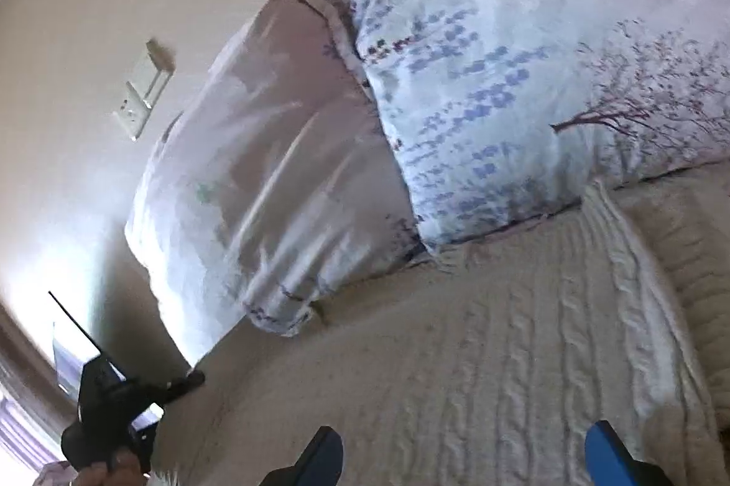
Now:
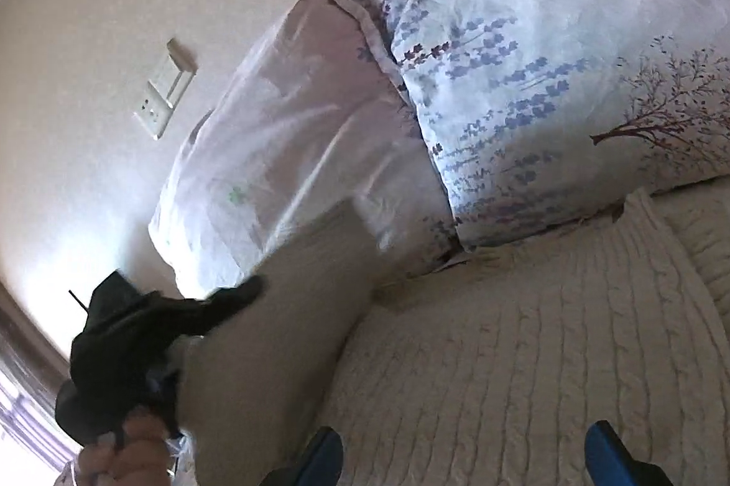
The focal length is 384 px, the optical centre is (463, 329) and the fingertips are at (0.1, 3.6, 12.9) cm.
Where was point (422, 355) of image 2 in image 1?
[367, 355]
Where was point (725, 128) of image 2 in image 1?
[694, 114]
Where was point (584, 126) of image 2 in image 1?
[544, 115]
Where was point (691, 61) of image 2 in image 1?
[656, 44]
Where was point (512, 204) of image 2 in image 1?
[472, 199]
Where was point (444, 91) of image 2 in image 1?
[405, 85]
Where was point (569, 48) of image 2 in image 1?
[530, 36]
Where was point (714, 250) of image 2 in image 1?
[678, 238]
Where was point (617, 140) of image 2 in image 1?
[579, 129]
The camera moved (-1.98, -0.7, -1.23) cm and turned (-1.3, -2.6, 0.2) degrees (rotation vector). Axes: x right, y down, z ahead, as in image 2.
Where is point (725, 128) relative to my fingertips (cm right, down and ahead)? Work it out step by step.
In image 1: (694, 114)
Lens distortion: significant, but it mostly cancels in the depth
Without the rotation = (694, 114) rotated by (1.3, 2.6, -0.2) degrees = (721, 95)
Parallax in y = 95 - 128 = -33 px
Pixels from centre = 95 - 329 = -234 px
Depth = (focal length * move down - pixels from centre * move ahead) / parallax = (384 * (-0.7) - (-234) * (-1.23)) / (-33) = (-268.8 - 287.82) / (-33) = -556.62 / (-33) = 16.9 cm
Right of the camera ≈ 15.9 cm
Down from the camera ≈ -12.2 cm
Offset = (right, down, depth) - fingertips = (15.9, -12.2, 16.9) - (0.1, 3.6, 12.9) = (15.8, -15.8, 4.0) cm
Is that point where the fingertips would close? no
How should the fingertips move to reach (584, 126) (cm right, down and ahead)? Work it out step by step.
In image 1: (544, 115)
Lens distortion: significant, but it mostly cancels in the depth
Without the rotation = (544, 115) rotated by (1.3, 2.6, -0.2) degrees = (563, 101)
Parallax in y = 101 - 126 = -25 px
Pixels from centre = 101 - 329 = -228 px
Depth = (focal length * move down - pixels from centre * move ahead) / parallax = (384 * (-0.7) - (-228) * (-1.23)) / (-25) = (-268.8 - 280.44) / (-25) = -549.24 / (-25) = 22.0 cm
Right of the camera ≈ 8.0 cm
Down from the camera ≈ -13.5 cm
Offset = (right, down, depth) - fingertips = (8.0, -13.5, 22.0) - (0.1, 3.6, 12.9) = (7.9, -17.1, 9.1) cm
Is that point where the fingertips would close? no
